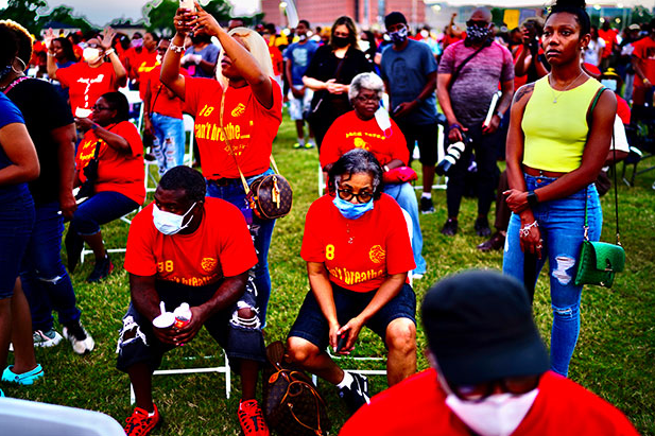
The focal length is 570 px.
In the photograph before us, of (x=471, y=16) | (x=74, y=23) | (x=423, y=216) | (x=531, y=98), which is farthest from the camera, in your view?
(x=74, y=23)

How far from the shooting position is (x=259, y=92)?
350 cm

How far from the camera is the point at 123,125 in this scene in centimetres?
539

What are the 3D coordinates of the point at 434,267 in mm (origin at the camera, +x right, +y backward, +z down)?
(1051, -5567, 489)

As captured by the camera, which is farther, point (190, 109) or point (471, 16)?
point (471, 16)

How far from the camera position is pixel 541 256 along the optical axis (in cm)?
309

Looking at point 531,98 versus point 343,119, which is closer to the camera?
point 531,98

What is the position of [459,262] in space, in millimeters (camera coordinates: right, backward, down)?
(1325, -5720, 449)

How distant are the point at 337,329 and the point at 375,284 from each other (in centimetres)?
38

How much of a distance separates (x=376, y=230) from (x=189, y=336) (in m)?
1.19

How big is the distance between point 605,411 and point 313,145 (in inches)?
401

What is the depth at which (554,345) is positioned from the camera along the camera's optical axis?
316 centimetres

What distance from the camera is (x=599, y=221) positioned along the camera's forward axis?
2990mm

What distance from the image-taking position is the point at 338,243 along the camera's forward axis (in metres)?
3.29

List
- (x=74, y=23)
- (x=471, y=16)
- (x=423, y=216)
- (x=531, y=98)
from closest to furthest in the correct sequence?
(x=531, y=98) < (x=471, y=16) < (x=423, y=216) < (x=74, y=23)

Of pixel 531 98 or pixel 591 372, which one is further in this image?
pixel 591 372

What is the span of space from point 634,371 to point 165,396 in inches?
121

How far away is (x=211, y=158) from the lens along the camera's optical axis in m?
3.68

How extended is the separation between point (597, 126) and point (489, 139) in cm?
357

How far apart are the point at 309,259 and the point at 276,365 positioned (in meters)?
0.64

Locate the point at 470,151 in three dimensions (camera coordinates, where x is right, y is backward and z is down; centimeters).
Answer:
(160, -636, -75)

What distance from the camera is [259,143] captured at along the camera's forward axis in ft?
12.1

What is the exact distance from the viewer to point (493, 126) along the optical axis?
604 cm
